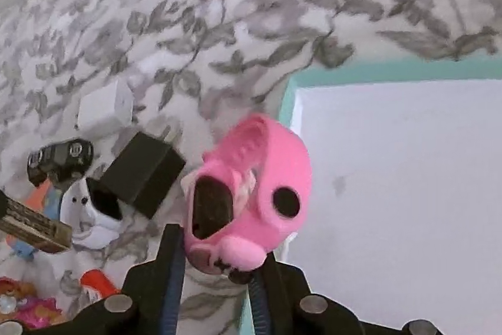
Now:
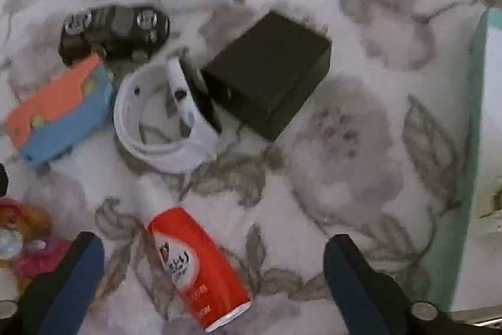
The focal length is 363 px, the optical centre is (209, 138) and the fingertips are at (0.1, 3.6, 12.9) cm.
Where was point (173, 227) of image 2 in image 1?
[90, 281]
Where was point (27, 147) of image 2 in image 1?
[17, 245]
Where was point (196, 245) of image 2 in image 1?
[104, 290]
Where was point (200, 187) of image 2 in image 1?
[113, 255]
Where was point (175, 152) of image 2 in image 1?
[89, 236]
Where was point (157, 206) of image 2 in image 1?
[85, 270]
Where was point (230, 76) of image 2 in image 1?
[111, 184]
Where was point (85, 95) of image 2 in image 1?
[45, 207]
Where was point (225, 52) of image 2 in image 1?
[111, 166]
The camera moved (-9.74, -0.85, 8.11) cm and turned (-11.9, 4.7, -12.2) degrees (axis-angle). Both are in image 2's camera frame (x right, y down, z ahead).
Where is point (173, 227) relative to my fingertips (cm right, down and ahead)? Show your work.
Same point in image 1: (90, 281)
Lens distortion: too large to triangulate
Estimated depth ≈ 14.7 cm
Right of the camera = (x - centre x) * depth / focal length = (173 - 209) * 14.7 / 363 = -1.5 cm
Down from the camera = (y - centre y) * depth / focal length = (227 - 138) * 14.7 / 363 = 3.6 cm
Offset = (right, down, depth) - fingertips = (-1.5, 3.6, 14.7) - (0.1, 3.6, 12.9) = (-1.6, 0.0, 1.8) cm
Between the fingers? no
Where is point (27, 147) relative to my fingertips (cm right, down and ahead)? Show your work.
Same point in image 1: (17, 245)
Lens distortion: too large to triangulate
Estimated depth ≈ 18.6 cm
Right of the camera ≈ -10.3 cm
Down from the camera ≈ 0.5 cm
Offset = (right, down, depth) - fingertips = (-10.3, 0.5, 18.6) - (0.1, 3.6, 12.9) = (-10.4, -3.1, 5.7) cm
Between the fingers? no
